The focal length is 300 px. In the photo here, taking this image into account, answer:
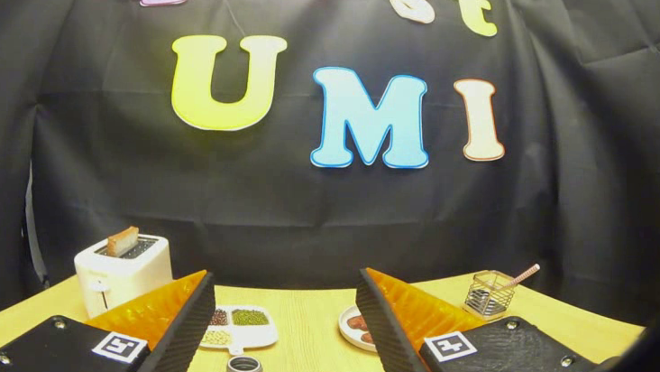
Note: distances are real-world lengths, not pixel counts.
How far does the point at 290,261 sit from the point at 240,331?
0.319 metres

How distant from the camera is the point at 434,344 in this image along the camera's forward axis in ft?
0.249

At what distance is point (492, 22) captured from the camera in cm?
95.6

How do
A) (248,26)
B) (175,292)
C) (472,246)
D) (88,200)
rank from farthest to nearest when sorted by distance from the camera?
1. (472,246)
2. (248,26)
3. (88,200)
4. (175,292)

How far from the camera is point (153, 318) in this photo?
9.0 centimetres

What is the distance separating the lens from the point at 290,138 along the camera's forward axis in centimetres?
74.5

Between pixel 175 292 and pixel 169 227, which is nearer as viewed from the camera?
pixel 175 292

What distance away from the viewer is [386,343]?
0.100m

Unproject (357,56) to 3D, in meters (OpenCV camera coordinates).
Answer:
(0.091, -0.430, 0.790)

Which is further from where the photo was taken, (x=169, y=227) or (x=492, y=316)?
(x=169, y=227)

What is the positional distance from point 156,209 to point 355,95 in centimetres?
64.5

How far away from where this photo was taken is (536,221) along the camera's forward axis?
99.0 centimetres

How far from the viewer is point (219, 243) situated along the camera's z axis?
2.337 ft

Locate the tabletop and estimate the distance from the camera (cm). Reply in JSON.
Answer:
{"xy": [307, 328], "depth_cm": 49.3}

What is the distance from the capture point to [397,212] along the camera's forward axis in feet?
2.706

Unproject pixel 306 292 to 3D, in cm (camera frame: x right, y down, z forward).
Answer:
(-5.0, 29.7, 67.8)

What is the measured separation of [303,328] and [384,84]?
2.443 ft

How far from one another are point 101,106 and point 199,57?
12.90 inches
